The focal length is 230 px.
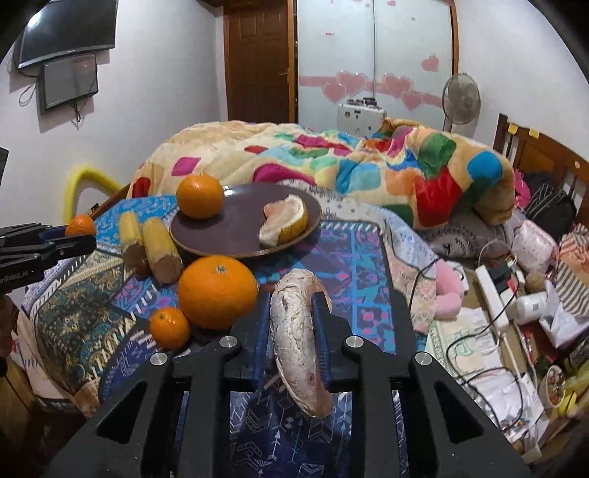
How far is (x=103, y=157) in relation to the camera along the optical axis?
1.004m

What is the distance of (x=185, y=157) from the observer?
2.112 feet

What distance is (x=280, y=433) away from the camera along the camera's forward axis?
0.104m

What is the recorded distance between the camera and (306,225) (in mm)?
249

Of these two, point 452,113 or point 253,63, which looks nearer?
point 452,113

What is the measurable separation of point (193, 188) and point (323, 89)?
1952 millimetres

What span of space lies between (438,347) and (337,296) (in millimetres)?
277

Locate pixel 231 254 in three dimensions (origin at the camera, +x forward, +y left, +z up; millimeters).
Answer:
(228, 57, -11)

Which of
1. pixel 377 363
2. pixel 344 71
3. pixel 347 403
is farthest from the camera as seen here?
pixel 344 71

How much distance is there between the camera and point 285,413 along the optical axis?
0.115 m

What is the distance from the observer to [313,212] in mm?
278

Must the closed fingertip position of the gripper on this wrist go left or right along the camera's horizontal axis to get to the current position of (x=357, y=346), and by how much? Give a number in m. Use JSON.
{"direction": "right", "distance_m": 0.024}

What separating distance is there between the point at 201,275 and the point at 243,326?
0.079m

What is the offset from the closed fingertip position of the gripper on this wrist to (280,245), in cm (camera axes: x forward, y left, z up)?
(8.9, 0.8, 3.5)

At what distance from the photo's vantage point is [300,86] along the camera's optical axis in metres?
1.685

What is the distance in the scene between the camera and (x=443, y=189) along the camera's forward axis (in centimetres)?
45.4

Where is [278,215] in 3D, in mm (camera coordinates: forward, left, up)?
(257, 11, 32)

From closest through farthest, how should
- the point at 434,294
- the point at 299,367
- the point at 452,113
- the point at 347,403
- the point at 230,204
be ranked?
the point at 299,367
the point at 347,403
the point at 230,204
the point at 434,294
the point at 452,113

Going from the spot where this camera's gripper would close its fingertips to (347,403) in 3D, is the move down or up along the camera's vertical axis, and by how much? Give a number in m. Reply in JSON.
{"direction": "down", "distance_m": 0.068}

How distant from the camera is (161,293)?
19.7 centimetres

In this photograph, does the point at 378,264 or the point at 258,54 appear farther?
the point at 258,54

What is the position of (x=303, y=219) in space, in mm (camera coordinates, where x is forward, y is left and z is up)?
(239, -16, 25)

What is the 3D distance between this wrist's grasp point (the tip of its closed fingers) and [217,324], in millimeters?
60

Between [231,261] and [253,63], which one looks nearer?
[231,261]

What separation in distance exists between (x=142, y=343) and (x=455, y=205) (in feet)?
2.026

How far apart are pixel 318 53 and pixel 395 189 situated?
5.917 feet

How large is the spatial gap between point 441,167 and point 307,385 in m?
0.632
